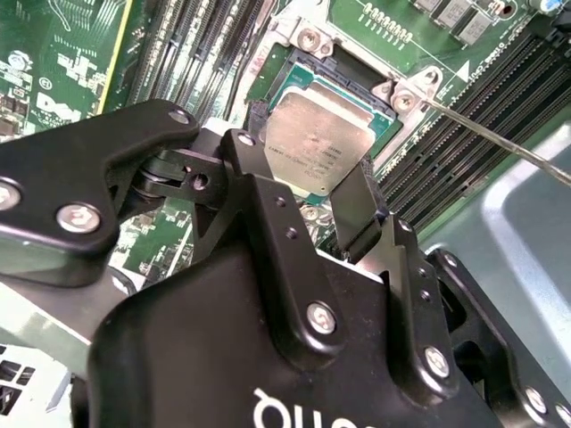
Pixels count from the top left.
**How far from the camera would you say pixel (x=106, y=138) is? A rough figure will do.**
Approximately 8 centimetres.

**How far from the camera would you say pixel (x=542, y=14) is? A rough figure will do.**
Approximately 13 centimetres.

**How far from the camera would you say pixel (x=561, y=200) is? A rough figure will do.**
Approximately 14 centimetres.

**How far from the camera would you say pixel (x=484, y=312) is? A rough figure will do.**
Approximately 11 centimetres.

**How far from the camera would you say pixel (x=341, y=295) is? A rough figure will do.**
Approximately 9 centimetres.

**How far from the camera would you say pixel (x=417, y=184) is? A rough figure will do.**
Approximately 17 centimetres.

